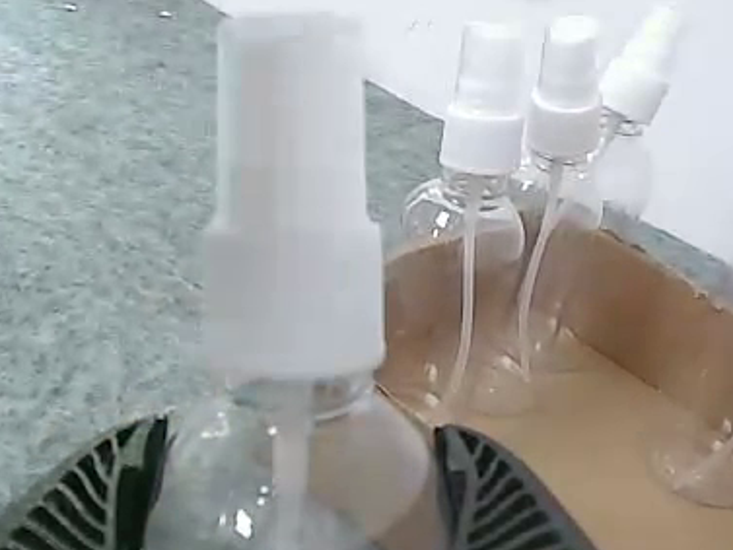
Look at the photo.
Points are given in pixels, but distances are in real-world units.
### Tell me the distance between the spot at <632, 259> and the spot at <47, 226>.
Approximately 24.5 cm

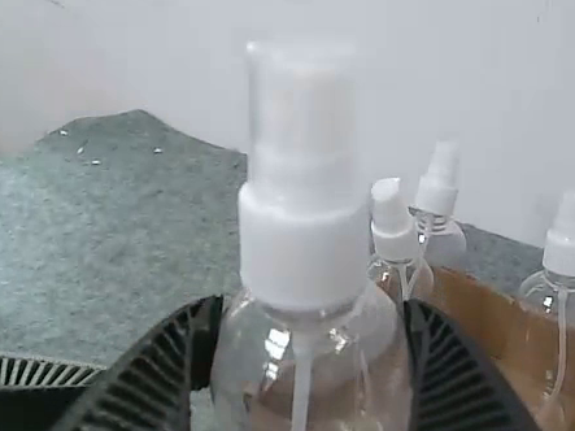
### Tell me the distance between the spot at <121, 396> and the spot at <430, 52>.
Approximately 41.2 cm

